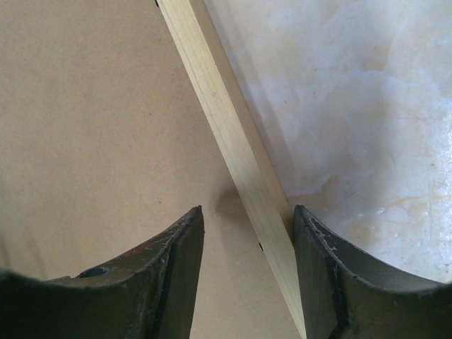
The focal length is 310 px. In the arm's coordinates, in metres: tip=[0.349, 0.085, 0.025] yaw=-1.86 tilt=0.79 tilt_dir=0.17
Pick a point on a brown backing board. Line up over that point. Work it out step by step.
Brown backing board: pixel (76, 141)
Where the gripper would land: (249, 212)
Gap right in the picture ≈ -0.129 m
Gap up in the picture ≈ 0.030 m
Picture right, in the arm's axes = (cos(yaw), sin(yaw)) = (cos(-1.86), sin(-1.86)) = (-0.285, -0.958)
Picture up, in the arm's axes = (-sin(yaw), cos(yaw)) = (0.958, -0.285)
Move = gap right × picture right + gap up × picture up = -0.129 × (-0.285, -0.958) + 0.030 × (0.958, -0.285) = (0.066, 0.115) m
Target = tip + move = (0.349, 0.085) + (0.066, 0.115) = (0.415, 0.200) m
Distance to move = √(0.066² + 0.115²) = 0.133 m
Lined up already (within 0.02 m)? 0.133 ≥ 0.02, so no
